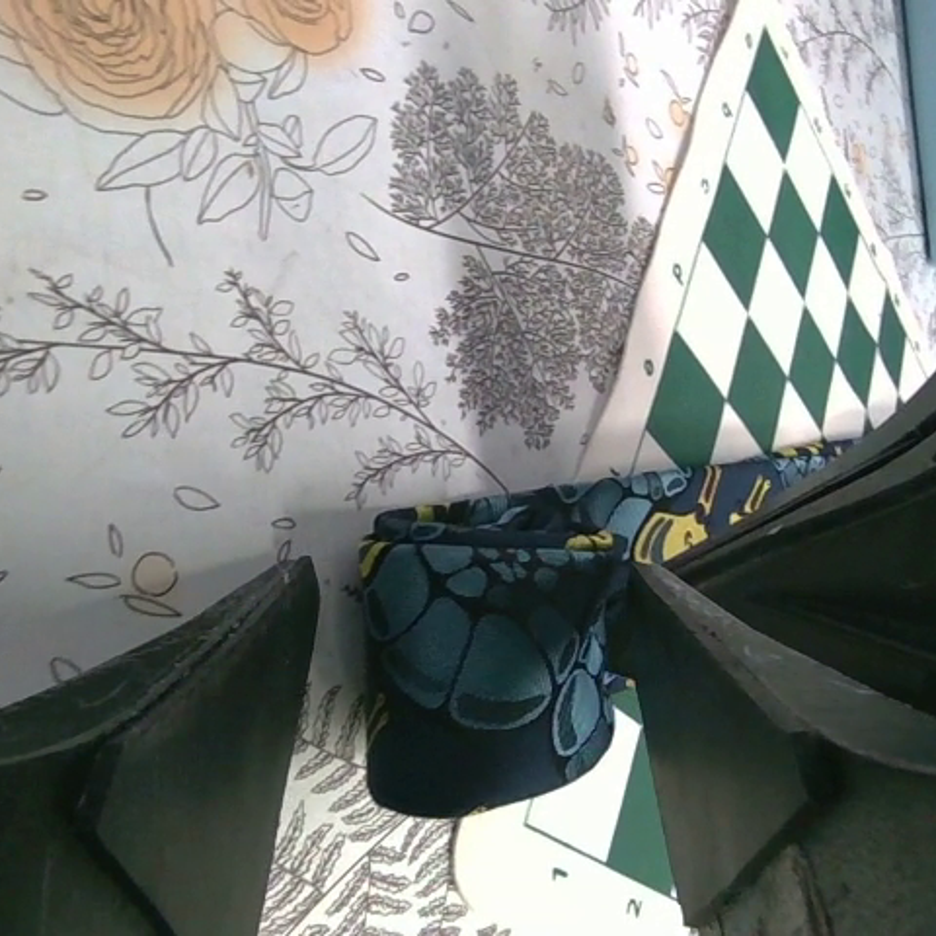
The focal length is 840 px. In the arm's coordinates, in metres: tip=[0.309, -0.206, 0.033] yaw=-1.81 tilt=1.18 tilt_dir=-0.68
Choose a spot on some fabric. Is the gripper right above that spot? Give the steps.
Fabric: at (494, 574)
Spot straight below the gripper: (459, 582)
Gap right in the picture ≈ -0.003 m
Gap up in the picture ≈ 0.001 m
Picture right, in the arm's axes = (cos(yaw), sin(yaw)) = (cos(-1.81), sin(-1.81)) = (-0.237, -0.972)
Picture up, in the arm's axes = (-sin(yaw), cos(yaw)) = (0.972, -0.237)
Move = gap right × picture right + gap up × picture up = -0.003 × (-0.237, -0.972) + 0.001 × (0.972, -0.237) = (0.002, 0.003) m
New position = tip + move = (0.309, -0.206) + (0.002, 0.003) = (0.311, -0.203) m
Length of the move = √(0.002² + 0.003²) = 0.004 m
Lined up (within 0.02 m)? 0.004 < 0.02, so yes
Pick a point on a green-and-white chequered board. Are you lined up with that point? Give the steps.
Green-and-white chequered board: at (775, 332)
Spot straight below the gripper: (459, 582)
Gap right in the picture ≈ 0.186 m
Gap up in the picture ≈ 0.091 m
Picture right, in the arm's axes = (cos(yaw), sin(yaw)) = (cos(-1.81), sin(-1.81)) = (-0.237, -0.972)
Picture up, in the arm's axes = (-sin(yaw), cos(yaw)) = (0.972, -0.237)
Move = gap right × picture right + gap up × picture up = 0.186 × (-0.237, -0.972) + 0.091 × (0.972, -0.237) = (0.044, -0.202) m
New position = tip + move = (0.309, -0.206) + (0.044, -0.202) = (0.353, -0.408) m
Length of the move = √(0.044² + (-0.202)²) = 0.207 m
Lined up (within 0.02 m)? 0.207 ≥ 0.02, so no
